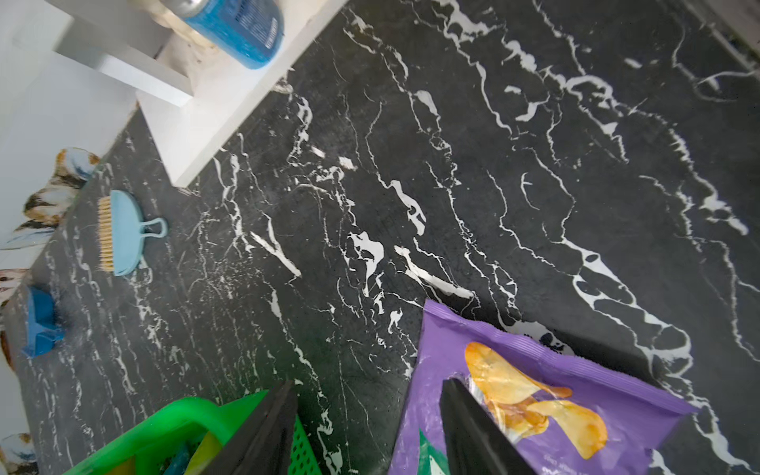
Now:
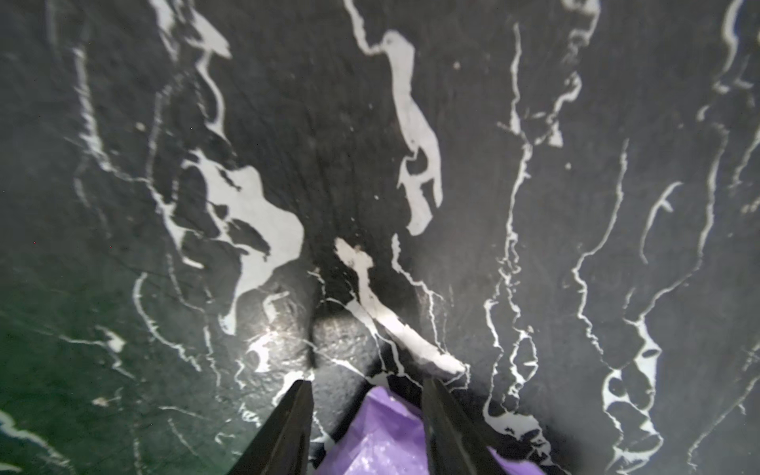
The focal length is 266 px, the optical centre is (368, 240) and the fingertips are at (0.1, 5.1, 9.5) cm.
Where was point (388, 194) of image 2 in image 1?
[406, 224]
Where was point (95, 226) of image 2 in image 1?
[327, 265]
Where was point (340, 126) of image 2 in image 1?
[385, 210]
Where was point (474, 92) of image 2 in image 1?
[421, 183]
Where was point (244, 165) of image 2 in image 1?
[362, 231]
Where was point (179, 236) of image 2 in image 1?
[348, 261]
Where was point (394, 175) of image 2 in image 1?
[406, 217]
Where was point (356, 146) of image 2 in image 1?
[391, 213]
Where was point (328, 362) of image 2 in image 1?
[406, 303]
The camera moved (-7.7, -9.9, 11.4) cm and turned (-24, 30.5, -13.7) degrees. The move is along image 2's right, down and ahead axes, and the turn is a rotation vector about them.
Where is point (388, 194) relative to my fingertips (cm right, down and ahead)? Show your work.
Same point in image 1: (406, 224)
Lens distortion: small
Corrected for the turn = (406, 224) rotated by (24, -30.5, 13.7) degrees = (273, 87)
Shift in x = 273 - 388 = -115 px
Pixels from centre = 273 - 368 = -95 px
Depth = (focal length · move right - pixels from centre · move ahead) / shift = (266 · (-7.7) - (-95) · 11.4) / (-115) = (-2048.2 - (-1083)) / (-115) = -965.2 / (-115) = 8.4 cm
Right of the camera = (x - centre x) · depth / focal length = (388 - 368) · 8.4 / 266 = 0.6 cm
Down from the camera = (y - centre y) · depth / focal length = (194 - 240) · 8.4 / 266 = -1.5 cm
From the fingertips = (right, down, depth) - fingertips = (0.6, -1.5, 8.4) - (0.1, 5.1, 9.5) = (0.5, -6.6, -1.1) cm
Would the fingertips close on that exact spot? no
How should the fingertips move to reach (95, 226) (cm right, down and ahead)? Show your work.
Same point in image 1: (327, 265)
Lens distortion: small
Corrected for the turn = (327, 265) rotated by (24, -30.5, 13.7) degrees = (149, 102)
Shift in y = 102 - 226 = -124 px
Pixels from centre = 102 - 240 = -138 px
Depth = (focal length · move down - pixels from centre · move ahead) / shift = (266 · (-9.9) - (-138) · 11.4) / (-124) = (-2633.4 - (-1573.2)) / (-124) = -1060.2 / (-124) = 8.6 cm
Right of the camera = (x - centre x) · depth / focal length = (95 - 368) · 8.6 / 266 = -8.8 cm
Down from the camera = (y - centre y) · depth / focal length = (226 - 240) · 8.6 / 266 = -0.5 cm
From the fingertips = (right, down, depth) - fingertips = (-8.8, -0.5, 8.6) - (0.1, 5.1, 9.5) = (-8.9, -5.6, -0.9) cm
Would the fingertips close on that exact spot? no
